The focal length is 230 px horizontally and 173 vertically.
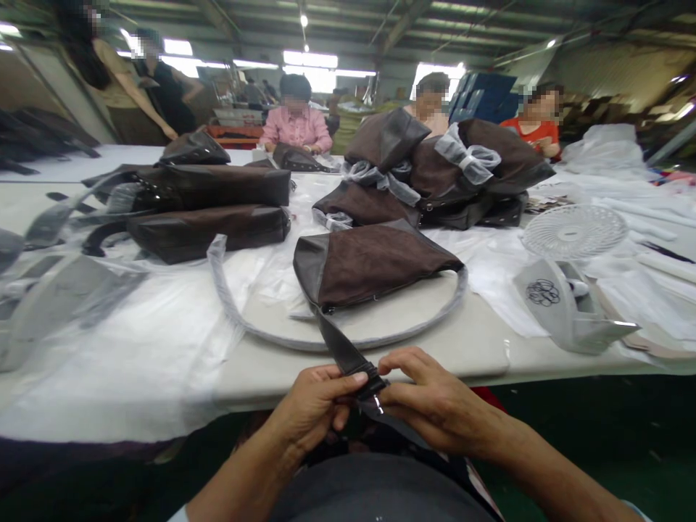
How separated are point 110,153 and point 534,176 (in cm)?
182.3

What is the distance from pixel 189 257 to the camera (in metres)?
0.489

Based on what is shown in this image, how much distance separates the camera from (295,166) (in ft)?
3.531

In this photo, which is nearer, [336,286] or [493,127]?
[336,286]

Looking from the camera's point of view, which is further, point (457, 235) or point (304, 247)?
point (457, 235)

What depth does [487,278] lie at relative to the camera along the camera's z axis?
53.6 centimetres

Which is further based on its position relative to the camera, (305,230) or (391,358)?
(305,230)

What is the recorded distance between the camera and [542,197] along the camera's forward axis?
0.827m

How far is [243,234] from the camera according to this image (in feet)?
1.706

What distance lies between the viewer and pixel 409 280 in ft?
1.472

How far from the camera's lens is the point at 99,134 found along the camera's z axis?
1634 millimetres

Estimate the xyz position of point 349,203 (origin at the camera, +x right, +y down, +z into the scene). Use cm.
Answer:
(0.3, -22.2, 65.8)

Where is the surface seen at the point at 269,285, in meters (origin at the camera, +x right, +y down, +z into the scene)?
(-0.164, 0.068, 0.472)

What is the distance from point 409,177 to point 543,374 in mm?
666

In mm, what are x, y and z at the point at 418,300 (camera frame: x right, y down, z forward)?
(146, 106, 467)

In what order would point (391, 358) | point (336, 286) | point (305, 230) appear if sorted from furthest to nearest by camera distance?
1. point (305, 230)
2. point (336, 286)
3. point (391, 358)

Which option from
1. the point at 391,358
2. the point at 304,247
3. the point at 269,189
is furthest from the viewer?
the point at 269,189

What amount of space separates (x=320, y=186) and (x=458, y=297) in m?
0.790

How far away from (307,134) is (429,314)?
5.409ft

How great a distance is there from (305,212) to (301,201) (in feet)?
0.335

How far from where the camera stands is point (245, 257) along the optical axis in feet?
1.738

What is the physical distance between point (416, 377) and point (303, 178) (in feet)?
3.515

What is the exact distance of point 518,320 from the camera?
43.8 cm
